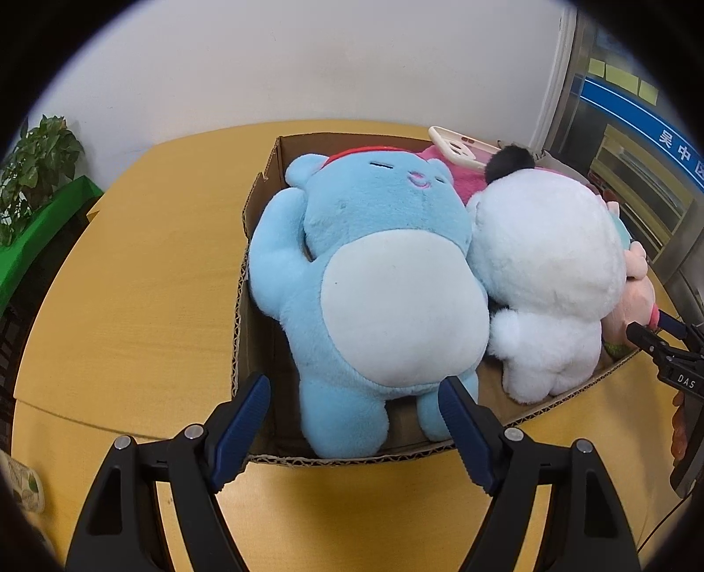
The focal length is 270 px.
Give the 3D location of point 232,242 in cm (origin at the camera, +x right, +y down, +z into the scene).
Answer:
(-13.4, -6.8, 27.8)

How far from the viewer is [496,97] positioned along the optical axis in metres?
0.553

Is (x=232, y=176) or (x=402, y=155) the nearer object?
(x=402, y=155)

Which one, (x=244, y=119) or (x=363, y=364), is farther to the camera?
(x=244, y=119)

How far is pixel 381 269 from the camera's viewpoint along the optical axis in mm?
133

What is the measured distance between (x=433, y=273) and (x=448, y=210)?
5.0 cm

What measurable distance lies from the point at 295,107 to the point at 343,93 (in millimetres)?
132

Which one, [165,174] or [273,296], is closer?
[273,296]

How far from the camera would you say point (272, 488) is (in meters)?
0.146

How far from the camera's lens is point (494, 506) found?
0.147 feet

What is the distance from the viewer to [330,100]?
56.0 cm

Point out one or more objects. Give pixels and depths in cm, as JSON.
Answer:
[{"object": "fuzzy blue plush", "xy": [373, 281], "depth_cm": 13.1}]

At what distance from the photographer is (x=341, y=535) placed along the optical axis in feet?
0.427

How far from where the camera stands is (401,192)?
0.493 feet

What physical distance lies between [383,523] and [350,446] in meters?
0.077

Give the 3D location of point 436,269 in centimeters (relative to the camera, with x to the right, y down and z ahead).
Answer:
(4.4, -1.8, 13.8)

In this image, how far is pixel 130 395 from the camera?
163mm

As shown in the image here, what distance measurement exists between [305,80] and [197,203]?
1.526ft
